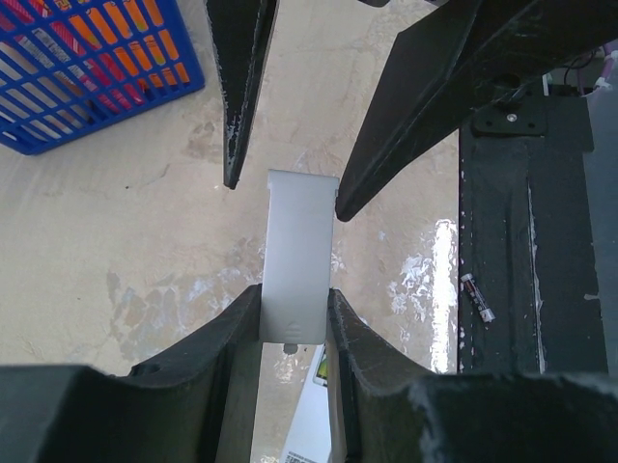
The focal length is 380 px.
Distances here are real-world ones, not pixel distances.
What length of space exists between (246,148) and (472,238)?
0.914 feet

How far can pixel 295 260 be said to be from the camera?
13.2 centimetres

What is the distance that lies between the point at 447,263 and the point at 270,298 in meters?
0.25

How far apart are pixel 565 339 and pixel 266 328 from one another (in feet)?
0.94

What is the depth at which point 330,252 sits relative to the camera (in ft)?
0.44

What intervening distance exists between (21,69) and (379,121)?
14.78 inches

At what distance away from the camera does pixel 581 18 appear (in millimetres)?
73

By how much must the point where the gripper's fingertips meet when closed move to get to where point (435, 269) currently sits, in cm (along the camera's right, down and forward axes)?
(11.7, 0.8, 19.5)

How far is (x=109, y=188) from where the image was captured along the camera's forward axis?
413 millimetres

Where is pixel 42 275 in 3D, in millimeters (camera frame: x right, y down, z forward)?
(-280, 42, 383)

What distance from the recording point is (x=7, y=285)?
384 mm

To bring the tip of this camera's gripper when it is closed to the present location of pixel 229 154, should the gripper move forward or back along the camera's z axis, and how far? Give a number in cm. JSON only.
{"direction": "back", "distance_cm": 2.2}

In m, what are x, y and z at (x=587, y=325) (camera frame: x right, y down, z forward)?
(0.223, 0.074, 0.304)

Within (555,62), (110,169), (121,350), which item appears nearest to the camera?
(555,62)

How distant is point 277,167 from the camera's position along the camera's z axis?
401mm

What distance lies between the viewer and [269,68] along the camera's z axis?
453 mm

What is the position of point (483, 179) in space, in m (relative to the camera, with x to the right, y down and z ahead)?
(0.164, -0.053, 0.365)

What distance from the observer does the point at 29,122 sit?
39.2 centimetres

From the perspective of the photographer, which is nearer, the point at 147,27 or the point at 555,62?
the point at 555,62

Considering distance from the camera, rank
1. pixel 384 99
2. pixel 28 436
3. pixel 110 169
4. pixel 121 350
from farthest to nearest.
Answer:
pixel 110 169 > pixel 121 350 > pixel 384 99 > pixel 28 436

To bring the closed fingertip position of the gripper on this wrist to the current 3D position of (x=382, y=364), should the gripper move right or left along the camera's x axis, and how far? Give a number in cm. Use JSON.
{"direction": "right", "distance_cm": 2.2}

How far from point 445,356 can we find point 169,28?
395 mm

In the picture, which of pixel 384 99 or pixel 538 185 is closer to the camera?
pixel 384 99

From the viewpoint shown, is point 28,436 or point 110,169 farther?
point 110,169

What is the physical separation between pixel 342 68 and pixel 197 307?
1.029ft

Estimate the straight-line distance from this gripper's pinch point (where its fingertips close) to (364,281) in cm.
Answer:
20.6

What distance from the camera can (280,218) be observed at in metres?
0.13
